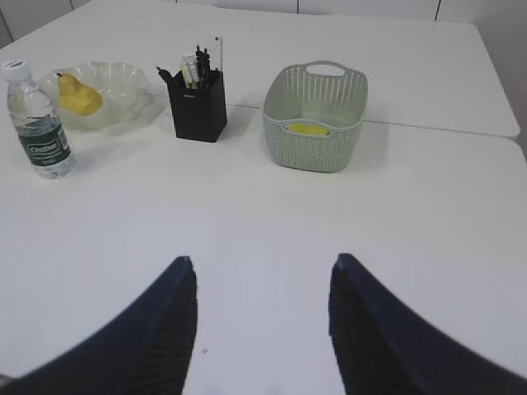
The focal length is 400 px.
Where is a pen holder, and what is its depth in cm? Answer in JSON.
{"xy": [198, 109], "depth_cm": 66.8}
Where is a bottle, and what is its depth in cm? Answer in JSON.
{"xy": [34, 114], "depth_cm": 56.8}
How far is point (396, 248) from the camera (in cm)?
50.8
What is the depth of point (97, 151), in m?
0.685
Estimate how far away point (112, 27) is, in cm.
114.8
